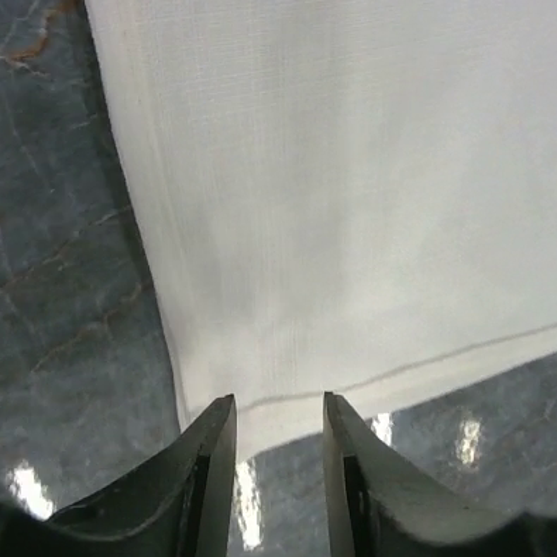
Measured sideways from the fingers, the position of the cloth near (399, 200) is 4 cm to the right.
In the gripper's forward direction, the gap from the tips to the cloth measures 6 cm.
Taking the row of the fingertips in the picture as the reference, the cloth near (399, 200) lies above it.
